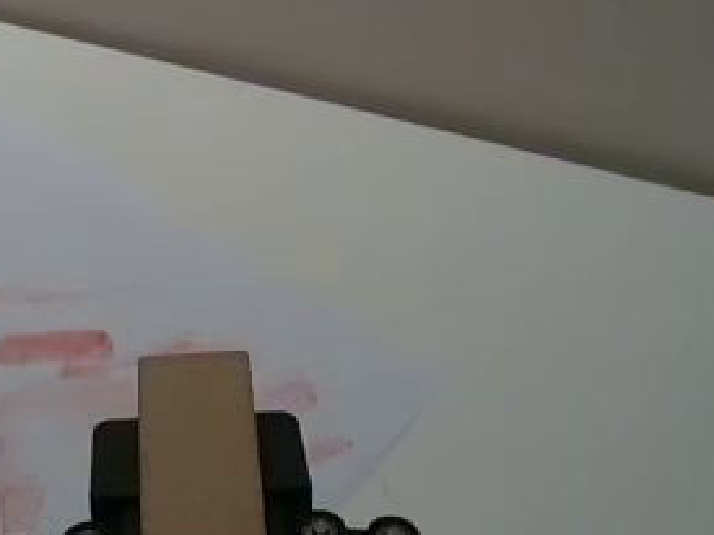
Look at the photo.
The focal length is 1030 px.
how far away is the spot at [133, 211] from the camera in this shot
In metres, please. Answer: The camera is 0.408 m from the spot at [133, 211].
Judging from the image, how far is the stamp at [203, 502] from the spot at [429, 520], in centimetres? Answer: Just about 18.2 cm.
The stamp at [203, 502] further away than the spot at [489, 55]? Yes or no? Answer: No.
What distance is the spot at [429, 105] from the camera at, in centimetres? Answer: That's 45.1 cm.
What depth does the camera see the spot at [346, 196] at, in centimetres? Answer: Close to 41.9 cm.
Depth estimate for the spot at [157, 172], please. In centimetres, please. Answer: 42.4 cm or so.
